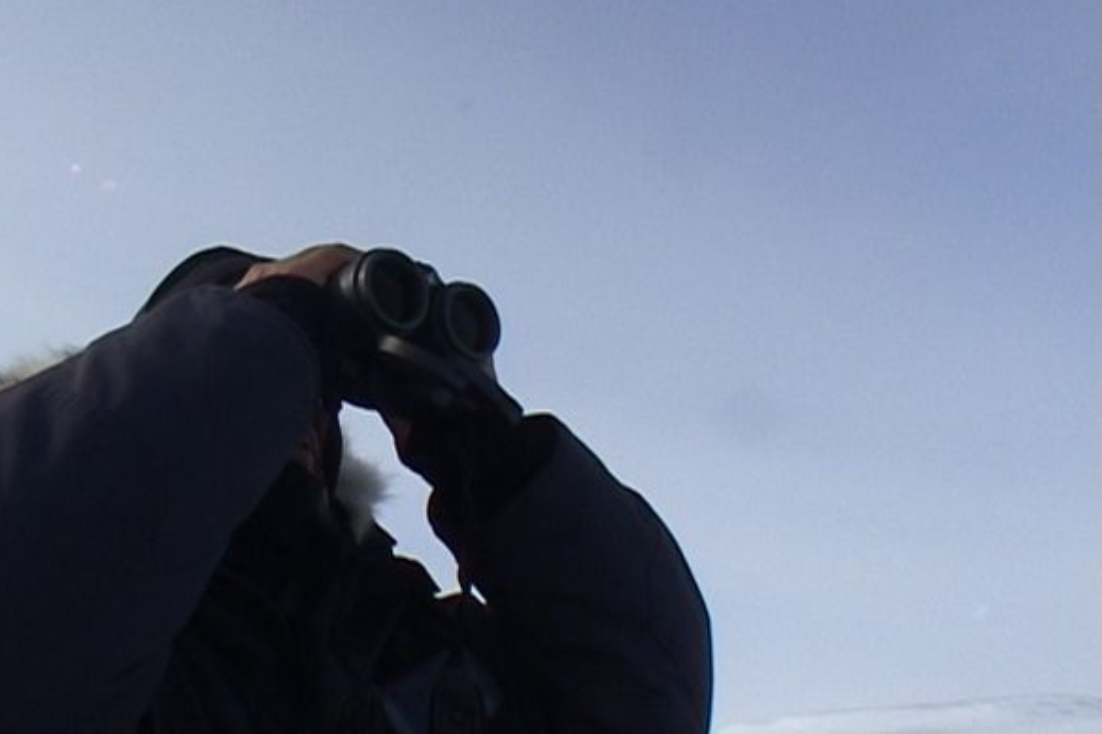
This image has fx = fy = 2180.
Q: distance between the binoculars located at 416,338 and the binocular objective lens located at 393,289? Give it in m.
0.038 meters

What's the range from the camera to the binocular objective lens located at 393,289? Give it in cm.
151.9 centimeters

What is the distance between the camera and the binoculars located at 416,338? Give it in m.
1.511 meters

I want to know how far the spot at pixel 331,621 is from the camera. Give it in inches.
60.6 inches

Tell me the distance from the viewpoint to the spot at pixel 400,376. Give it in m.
1.506 meters

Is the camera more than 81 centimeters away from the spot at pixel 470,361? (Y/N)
Y

